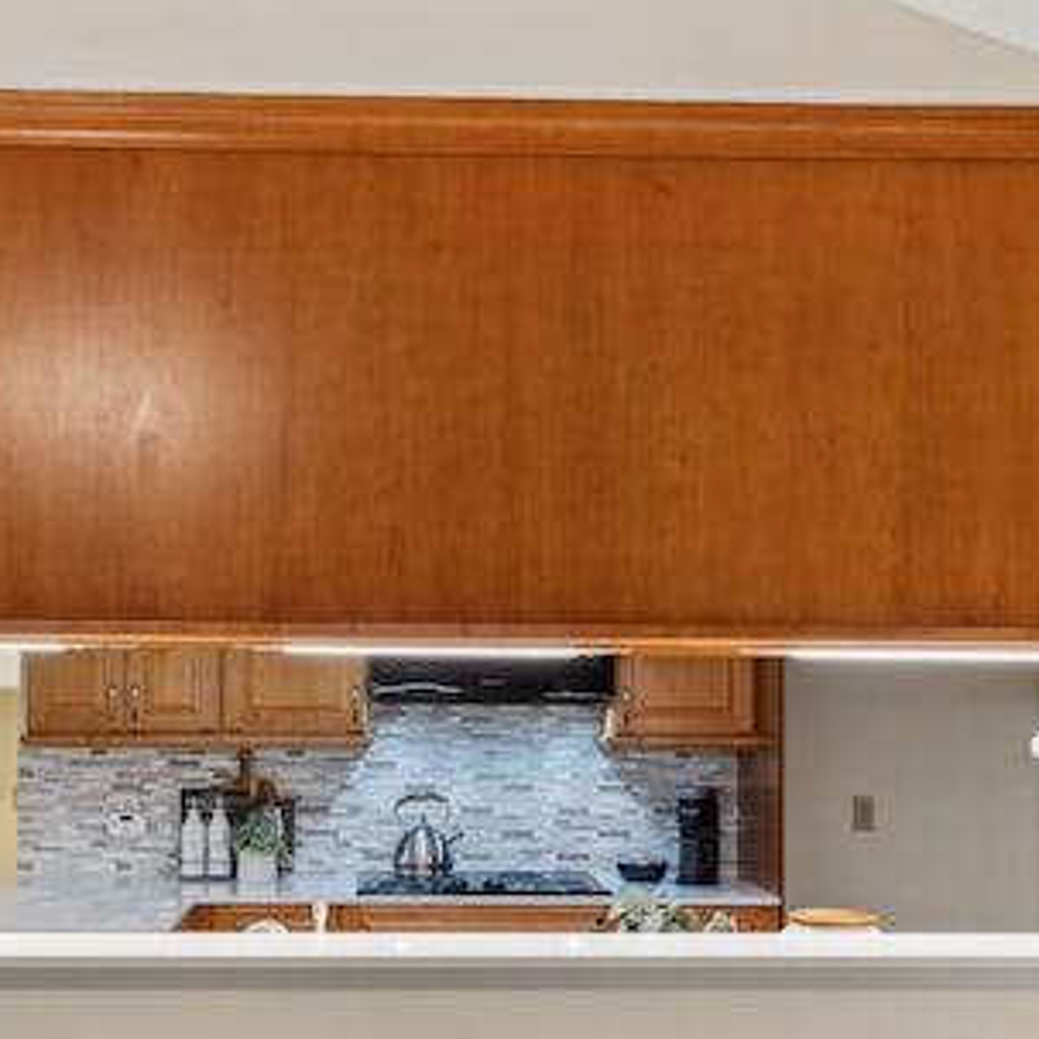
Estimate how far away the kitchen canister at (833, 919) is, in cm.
318.0
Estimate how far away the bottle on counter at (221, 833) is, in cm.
525.2
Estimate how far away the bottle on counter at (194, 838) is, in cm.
526.6
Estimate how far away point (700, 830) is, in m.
5.320
